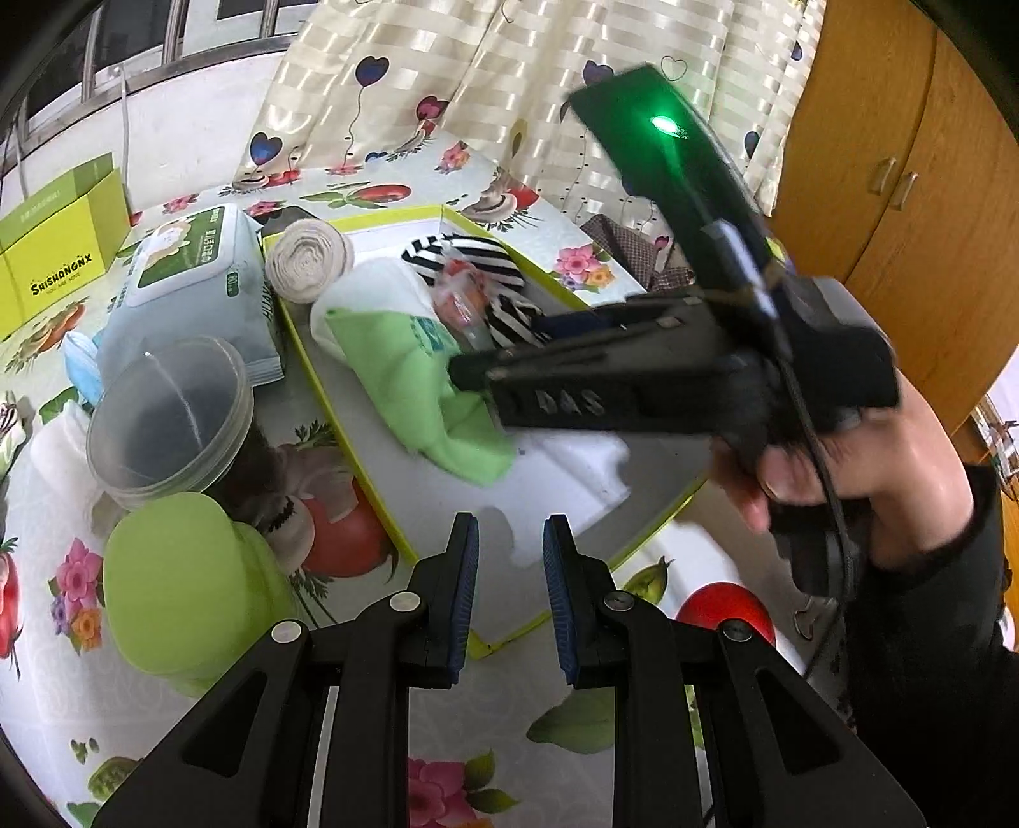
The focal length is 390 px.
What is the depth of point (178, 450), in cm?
8.9
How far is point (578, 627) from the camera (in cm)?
7.3
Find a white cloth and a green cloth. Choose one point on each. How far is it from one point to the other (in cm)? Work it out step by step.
White cloth: pixel (313, 254), depth ≈ 17.4 cm
Green cloth: pixel (398, 355), depth ≈ 15.4 cm
Difference across the image ≈ 8.4 cm
Depth difference = 17.4 - 15.4 = 2.0 cm
Total distance = √(difference across the image² + depth difference²) = √(8.4² + 2.0²) = 8.6 cm
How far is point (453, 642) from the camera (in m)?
0.071
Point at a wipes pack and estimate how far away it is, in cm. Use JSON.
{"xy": [196, 277], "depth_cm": 13.0}
